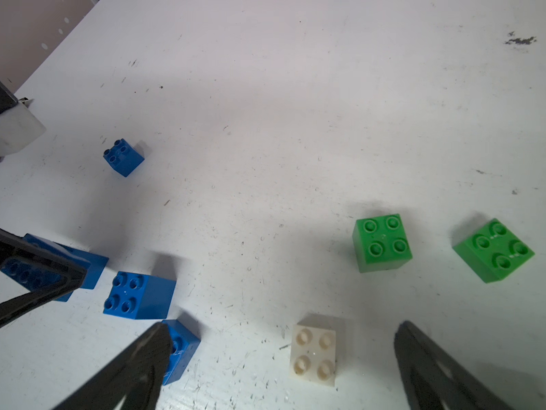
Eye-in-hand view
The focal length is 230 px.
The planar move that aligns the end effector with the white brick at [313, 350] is 2.1 centimeters to the right and 7.2 centimeters down.
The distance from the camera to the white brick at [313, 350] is 16.3 centimeters.
